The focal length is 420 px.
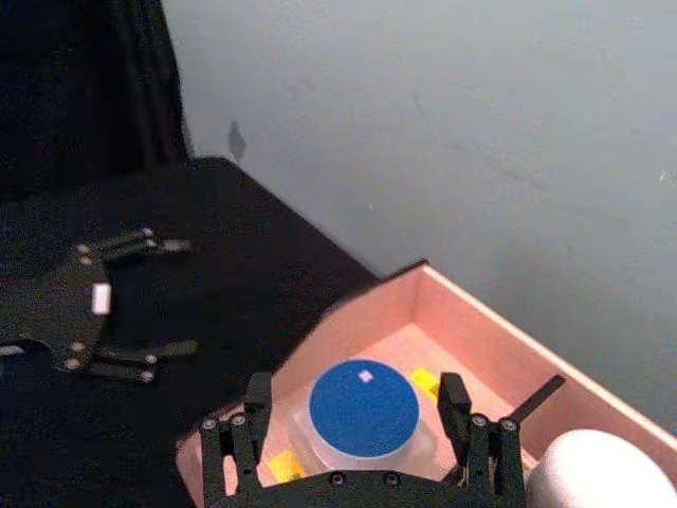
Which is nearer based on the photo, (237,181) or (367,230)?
(367,230)

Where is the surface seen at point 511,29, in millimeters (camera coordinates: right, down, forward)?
(114, -146, 268)

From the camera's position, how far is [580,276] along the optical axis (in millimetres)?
295

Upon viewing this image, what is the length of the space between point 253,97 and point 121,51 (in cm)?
33.5

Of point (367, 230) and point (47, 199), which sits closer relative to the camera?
point (367, 230)

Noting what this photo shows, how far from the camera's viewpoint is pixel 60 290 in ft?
0.850

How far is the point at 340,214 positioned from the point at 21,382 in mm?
365

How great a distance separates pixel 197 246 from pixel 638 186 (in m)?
0.466

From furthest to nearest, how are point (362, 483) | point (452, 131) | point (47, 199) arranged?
1. point (47, 199)
2. point (452, 131)
3. point (362, 483)

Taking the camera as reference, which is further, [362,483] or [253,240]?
[253,240]

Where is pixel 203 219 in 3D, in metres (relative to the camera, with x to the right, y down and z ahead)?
(-0.187, -0.049, 0.591)

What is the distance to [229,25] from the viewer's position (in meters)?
0.570

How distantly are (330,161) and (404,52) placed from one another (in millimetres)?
175

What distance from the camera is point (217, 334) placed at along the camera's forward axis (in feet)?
1.379

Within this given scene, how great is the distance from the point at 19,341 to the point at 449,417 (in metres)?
0.242

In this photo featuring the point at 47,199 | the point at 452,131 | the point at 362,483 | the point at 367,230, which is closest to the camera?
the point at 362,483

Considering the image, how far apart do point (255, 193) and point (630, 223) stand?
1.664 ft

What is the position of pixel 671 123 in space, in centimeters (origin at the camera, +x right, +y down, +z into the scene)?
(17.9, -7.0, 22.0)

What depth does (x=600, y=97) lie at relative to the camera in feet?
0.795

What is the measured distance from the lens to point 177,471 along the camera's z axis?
1.012ft

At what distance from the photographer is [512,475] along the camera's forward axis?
0.116 m

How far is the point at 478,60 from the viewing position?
295 millimetres

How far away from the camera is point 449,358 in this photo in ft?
0.947
